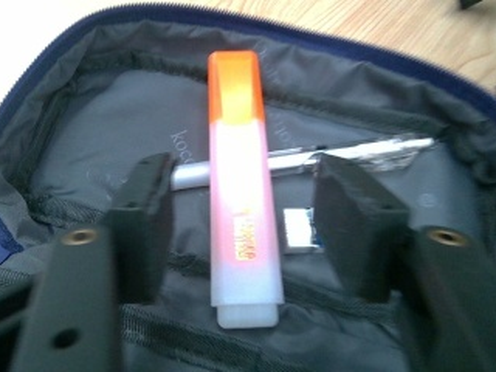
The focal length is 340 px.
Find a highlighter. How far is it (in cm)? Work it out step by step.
Position in the image: (244, 192)
Endpoints: (209, 189), (271, 188)
Size in the image = √((271 - 209)² + (189 - 188)²) = 62 px
True size ≈ 2.4 cm
Depth = focal length × true size / size in the image = 340 × 2.4 / 62 = 13.2 cm
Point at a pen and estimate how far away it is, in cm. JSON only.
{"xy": [360, 149], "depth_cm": 15.7}
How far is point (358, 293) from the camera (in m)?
0.081
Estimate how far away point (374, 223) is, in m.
0.074
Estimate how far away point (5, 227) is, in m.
0.124
